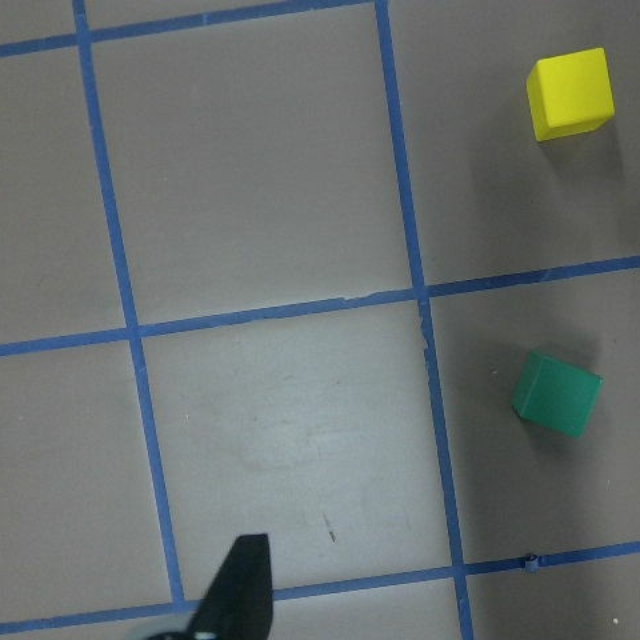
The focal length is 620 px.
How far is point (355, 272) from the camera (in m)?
0.507
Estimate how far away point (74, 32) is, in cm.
48.1
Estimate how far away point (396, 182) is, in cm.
49.8
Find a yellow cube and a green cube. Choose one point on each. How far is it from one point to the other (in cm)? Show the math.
Yellow cube: at (570, 94), depth ≈ 44.6 cm
Green cube: at (555, 396), depth ≈ 46.4 cm
Gap in the image plane ≈ 21.9 cm
Depth gap = 46.4 - 44.6 = 1.8 cm
Straight-line distance = √(gap in the image plane² + depth gap²) = √(21.9² + 1.8²) = 22.0 cm
